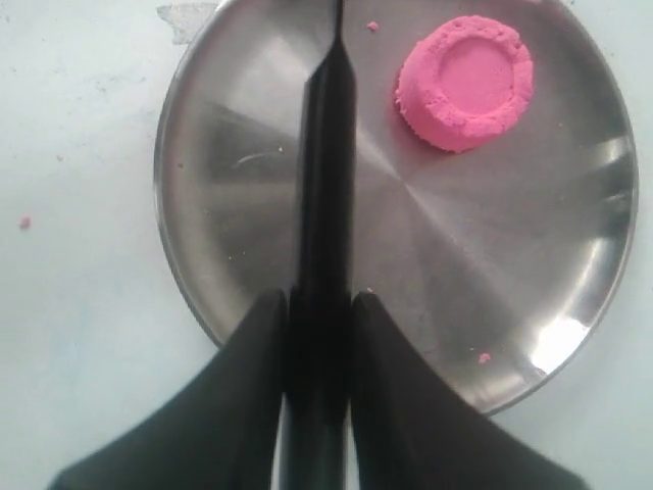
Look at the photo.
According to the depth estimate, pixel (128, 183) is 259 millimetres from the camera.
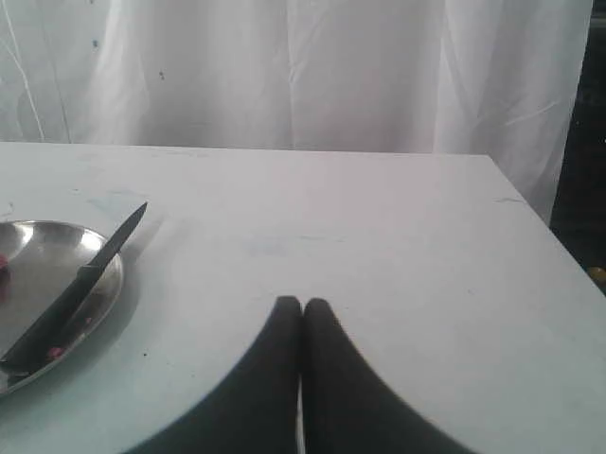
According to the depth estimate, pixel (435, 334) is 344 millimetres from the camera.
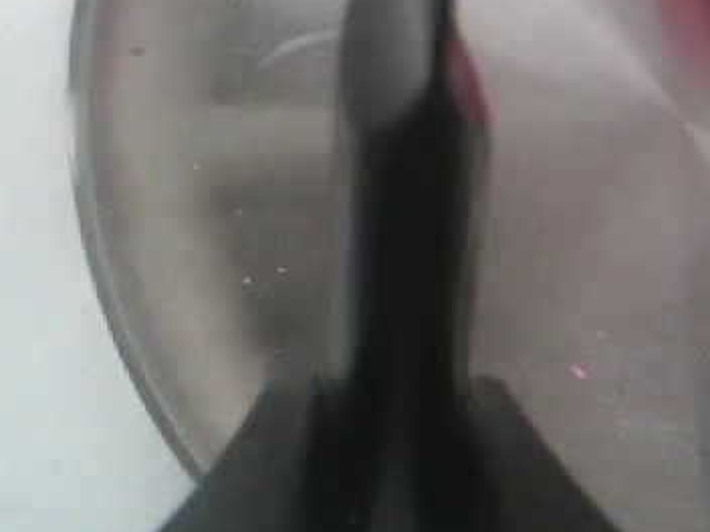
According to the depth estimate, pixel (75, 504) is 225 millimetres from the camera.
